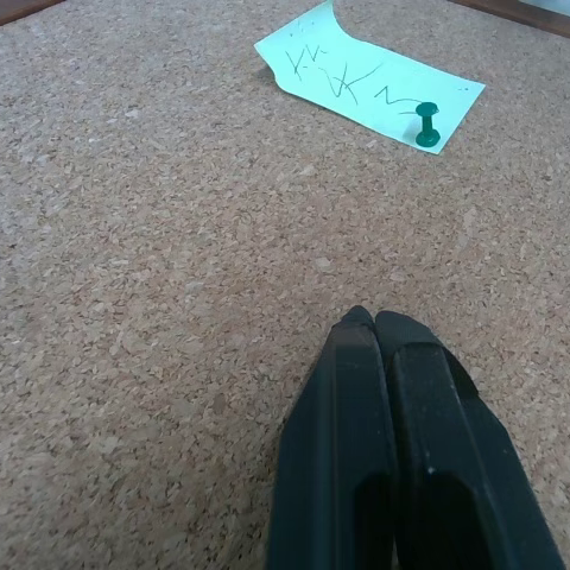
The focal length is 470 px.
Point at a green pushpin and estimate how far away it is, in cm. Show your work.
Pixel: (426, 122)
Opposite edges: (428, 102), (428, 146)
Span in the image = 146 - 102 = 44 px
Real span ≈ 1.4 cm
Distance = focal length · real span / span in the image = 470 · 1.4 / 44 = 15.0 cm
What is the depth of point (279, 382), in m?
0.097
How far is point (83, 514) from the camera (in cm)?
8.0
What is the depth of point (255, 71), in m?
0.170
